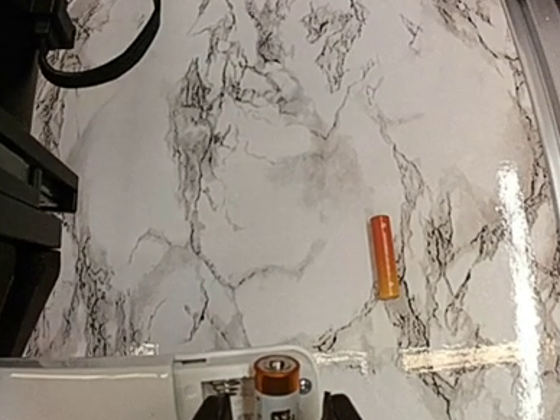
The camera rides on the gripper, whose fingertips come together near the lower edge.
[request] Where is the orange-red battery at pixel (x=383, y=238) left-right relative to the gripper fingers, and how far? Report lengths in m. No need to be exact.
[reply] right by 0.06 m
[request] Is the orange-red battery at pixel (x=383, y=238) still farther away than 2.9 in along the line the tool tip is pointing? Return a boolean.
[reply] true
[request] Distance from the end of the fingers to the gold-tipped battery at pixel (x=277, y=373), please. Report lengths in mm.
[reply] 10 mm
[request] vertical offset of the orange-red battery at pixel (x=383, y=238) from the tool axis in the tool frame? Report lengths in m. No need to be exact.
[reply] down by 0.05 m
